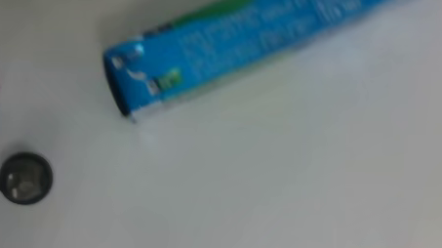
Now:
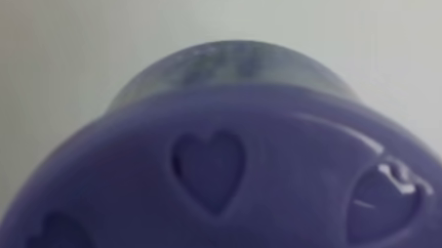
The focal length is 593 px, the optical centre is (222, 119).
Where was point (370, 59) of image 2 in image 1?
out of view
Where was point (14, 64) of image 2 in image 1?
out of view
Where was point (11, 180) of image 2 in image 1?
out of view
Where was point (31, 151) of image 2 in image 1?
out of view
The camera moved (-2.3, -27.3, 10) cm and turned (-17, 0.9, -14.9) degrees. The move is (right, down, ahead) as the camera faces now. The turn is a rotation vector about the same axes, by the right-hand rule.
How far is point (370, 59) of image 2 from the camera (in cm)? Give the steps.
Same point in image 1: out of view, so can't triangulate
Depth ~ 26.1 cm
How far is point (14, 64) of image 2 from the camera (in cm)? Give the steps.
Same point in image 1: out of view, so can't triangulate
Depth ~ 24.9 cm
